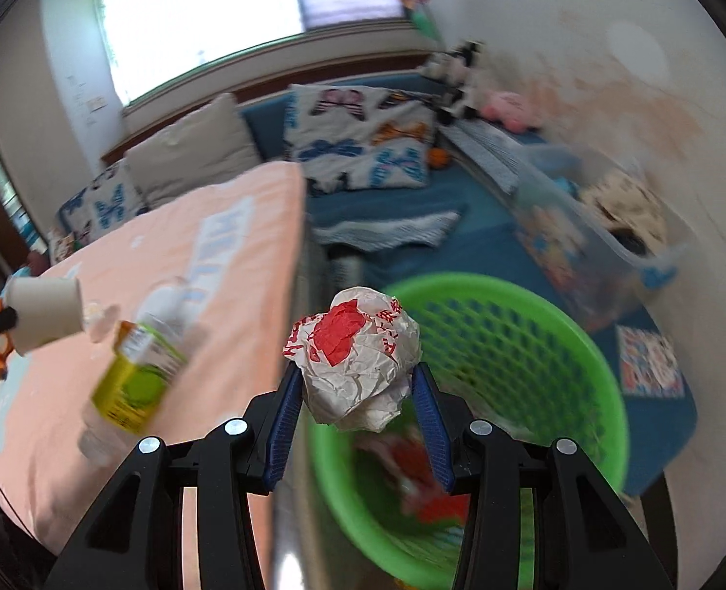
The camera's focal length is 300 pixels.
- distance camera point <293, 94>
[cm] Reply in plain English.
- Point <293, 94> lies at roughly 98.0cm from the camera.
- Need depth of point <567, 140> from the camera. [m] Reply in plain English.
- Measured from the camera, point <567, 140> is 0.689m away.
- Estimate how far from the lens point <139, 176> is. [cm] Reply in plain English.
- The depth of point <139, 176> is 100.3cm.
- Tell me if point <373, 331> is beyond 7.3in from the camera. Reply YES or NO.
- NO.
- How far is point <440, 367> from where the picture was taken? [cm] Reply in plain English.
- The camera sees point <440, 367> at a depth of 34.1cm.
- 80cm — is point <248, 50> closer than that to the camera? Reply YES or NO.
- NO.
